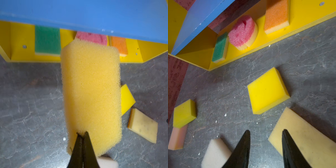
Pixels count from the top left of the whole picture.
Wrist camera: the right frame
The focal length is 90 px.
**The tan sponge at (306, 138), left or right of the fingertips, and how much? [cm] Use a full sentence.**
Measured sideways from the fingers, the position of the tan sponge at (306, 138) is 6.6 cm right.

**What's the hand-relative offset to the round pink sponge at (240, 31)? [cm] Use a full sentence.**
To land the fingertips on the round pink sponge at (240, 31), translate the gripper 6.8 cm left, 8.4 cm up and 26.2 cm forward.

**Tell me whether the orange sponge at (277, 14) is left or right of the end effector. Use a full sentence.**
To bring the tool in line with the orange sponge at (277, 14), nudge it right.

